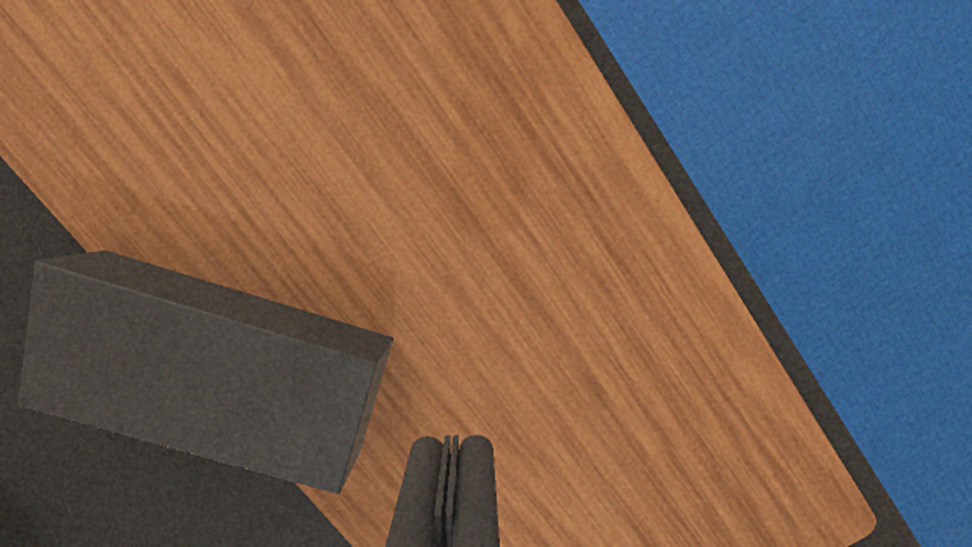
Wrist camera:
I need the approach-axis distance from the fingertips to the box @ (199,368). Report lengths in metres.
0.044 metres

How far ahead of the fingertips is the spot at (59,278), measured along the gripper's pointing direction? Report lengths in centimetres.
4.5 centimetres

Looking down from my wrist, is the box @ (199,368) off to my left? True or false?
True

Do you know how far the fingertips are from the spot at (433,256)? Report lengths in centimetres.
9.7 centimetres

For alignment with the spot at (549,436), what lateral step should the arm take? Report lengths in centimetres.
4.6 centimetres to the right

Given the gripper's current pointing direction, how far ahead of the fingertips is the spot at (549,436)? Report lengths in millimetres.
75 millimetres

